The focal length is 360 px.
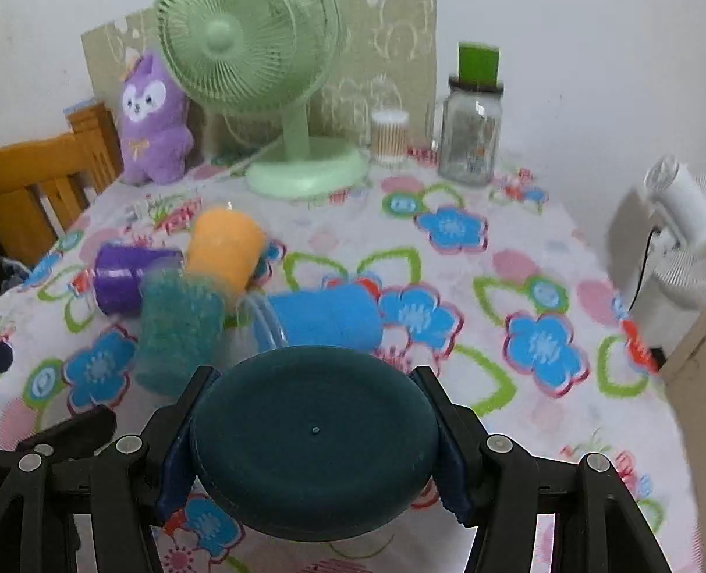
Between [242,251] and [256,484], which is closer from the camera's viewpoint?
[256,484]

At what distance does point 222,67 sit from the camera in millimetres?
291

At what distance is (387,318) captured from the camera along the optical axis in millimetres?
291

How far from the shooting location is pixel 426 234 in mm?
376

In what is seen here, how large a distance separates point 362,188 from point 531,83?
1.170 ft

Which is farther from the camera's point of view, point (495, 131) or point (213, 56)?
point (495, 131)

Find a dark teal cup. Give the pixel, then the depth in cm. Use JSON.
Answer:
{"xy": [315, 448], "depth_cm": 7.4}

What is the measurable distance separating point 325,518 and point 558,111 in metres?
0.67

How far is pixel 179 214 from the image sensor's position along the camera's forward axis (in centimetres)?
41.9

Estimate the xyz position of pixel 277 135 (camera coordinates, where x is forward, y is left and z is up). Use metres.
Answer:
(0.551, 0.122, 0.252)

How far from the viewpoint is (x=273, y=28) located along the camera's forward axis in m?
0.26

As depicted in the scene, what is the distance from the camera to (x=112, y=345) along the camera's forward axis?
0.26m

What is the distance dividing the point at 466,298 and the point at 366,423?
247mm

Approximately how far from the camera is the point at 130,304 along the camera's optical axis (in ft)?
0.85

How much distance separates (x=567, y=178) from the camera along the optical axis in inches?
23.02

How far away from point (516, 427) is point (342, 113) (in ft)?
1.65

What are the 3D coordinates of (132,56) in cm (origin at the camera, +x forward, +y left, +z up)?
(42.7, 36.0, 39.4)

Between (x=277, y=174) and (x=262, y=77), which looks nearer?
(x=262, y=77)
